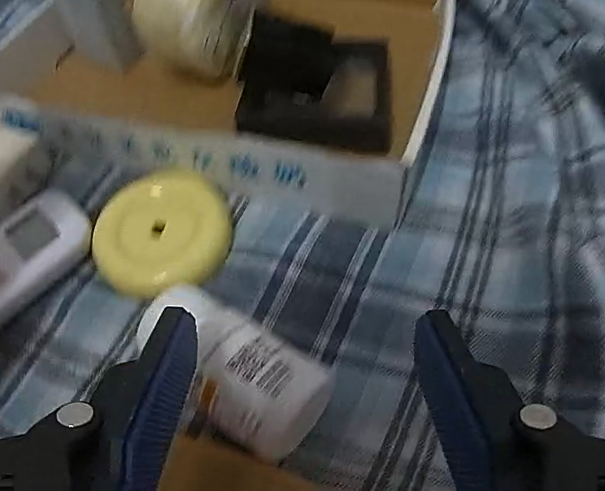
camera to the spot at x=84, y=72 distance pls The range from the camera to the spot at x=84, y=72 is 28.0 cm.
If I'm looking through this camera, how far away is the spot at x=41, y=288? The range from the camera to the spot at x=41, y=288 is 18.2 cm.
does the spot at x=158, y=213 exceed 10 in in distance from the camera nope
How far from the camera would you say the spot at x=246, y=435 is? The distance between the lens and the spot at x=246, y=435 is 13.3 cm.
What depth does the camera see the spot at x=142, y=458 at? The depth of the spot at x=142, y=458 is 7.9 cm.
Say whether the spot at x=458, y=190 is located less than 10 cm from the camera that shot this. nope
